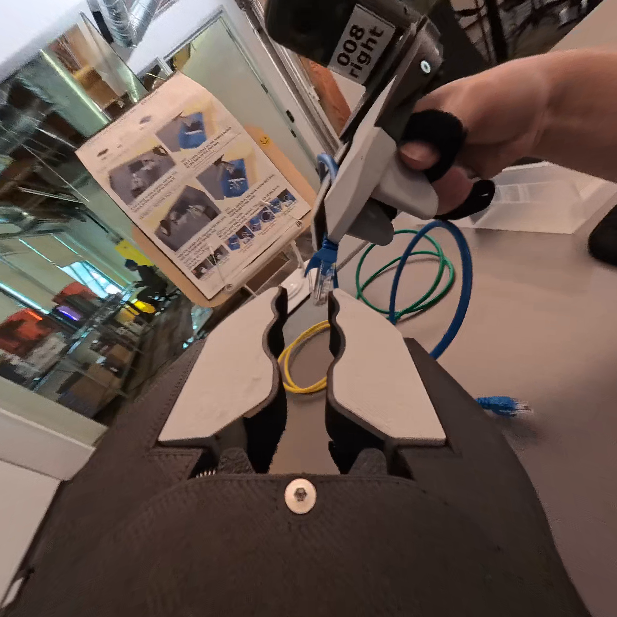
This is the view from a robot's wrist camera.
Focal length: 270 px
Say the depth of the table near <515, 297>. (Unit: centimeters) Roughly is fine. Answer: 31 cm
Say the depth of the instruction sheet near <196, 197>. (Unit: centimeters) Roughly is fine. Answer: 53 cm
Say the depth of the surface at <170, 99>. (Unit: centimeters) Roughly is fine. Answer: 55 cm
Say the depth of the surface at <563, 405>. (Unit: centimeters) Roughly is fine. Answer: 22 cm
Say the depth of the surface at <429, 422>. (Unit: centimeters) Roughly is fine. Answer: 7 cm
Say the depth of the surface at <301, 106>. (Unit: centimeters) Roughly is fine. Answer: 410 cm
